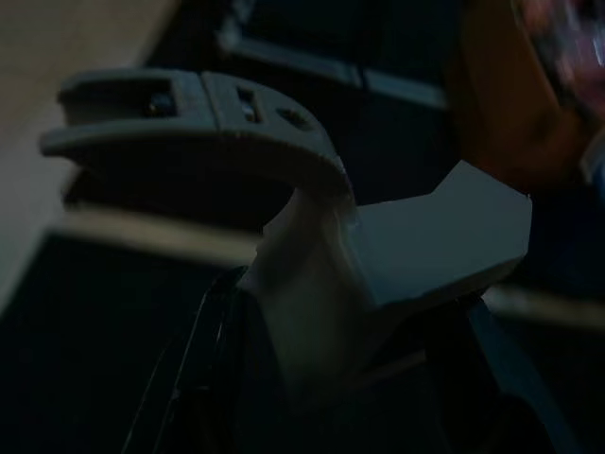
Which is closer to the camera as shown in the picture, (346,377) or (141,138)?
(141,138)

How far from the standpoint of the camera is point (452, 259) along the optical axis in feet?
0.247

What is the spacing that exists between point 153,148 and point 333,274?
0.038m

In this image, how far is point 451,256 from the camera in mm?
76

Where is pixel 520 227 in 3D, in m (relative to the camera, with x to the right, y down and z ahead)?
(0.055, 0.001, 0.096)

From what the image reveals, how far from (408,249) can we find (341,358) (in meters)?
0.026

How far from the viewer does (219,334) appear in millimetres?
78

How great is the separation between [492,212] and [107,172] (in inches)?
3.29

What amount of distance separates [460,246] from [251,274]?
0.049m

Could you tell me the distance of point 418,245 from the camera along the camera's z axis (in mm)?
75

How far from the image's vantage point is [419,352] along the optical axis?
3.52 inches

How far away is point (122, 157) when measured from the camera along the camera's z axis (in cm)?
6.3

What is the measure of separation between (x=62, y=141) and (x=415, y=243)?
6.4 centimetres

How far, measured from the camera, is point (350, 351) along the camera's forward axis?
76mm

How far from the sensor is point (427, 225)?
3.16 inches

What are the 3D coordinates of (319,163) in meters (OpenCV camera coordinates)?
(0.003, -0.010, 0.064)

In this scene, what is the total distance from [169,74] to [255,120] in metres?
0.017

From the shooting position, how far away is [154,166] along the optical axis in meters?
0.065

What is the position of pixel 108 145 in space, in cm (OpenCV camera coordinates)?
(-3.1, -1.2, 6.0)
